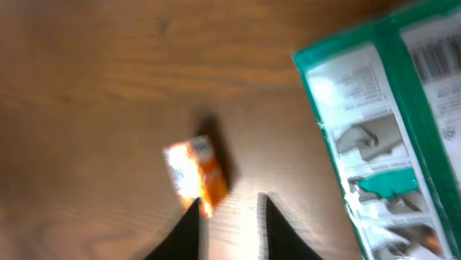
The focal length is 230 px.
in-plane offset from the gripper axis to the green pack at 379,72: 13 cm to the right, 3 cm up
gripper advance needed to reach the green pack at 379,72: 13 cm
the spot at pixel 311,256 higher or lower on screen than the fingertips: lower
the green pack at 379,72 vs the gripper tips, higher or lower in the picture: higher
